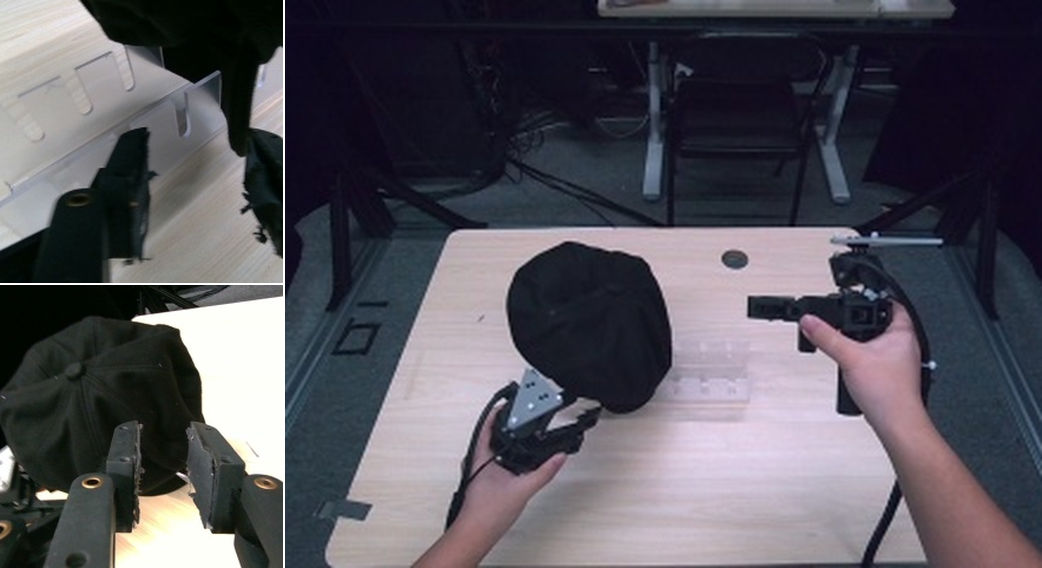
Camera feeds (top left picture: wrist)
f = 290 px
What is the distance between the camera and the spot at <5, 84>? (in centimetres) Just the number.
30.4
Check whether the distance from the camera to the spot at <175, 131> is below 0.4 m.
Yep
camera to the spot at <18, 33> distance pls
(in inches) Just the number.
14.3
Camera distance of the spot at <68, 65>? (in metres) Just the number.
0.313
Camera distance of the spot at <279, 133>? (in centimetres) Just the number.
22.8
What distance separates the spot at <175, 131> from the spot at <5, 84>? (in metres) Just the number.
0.200
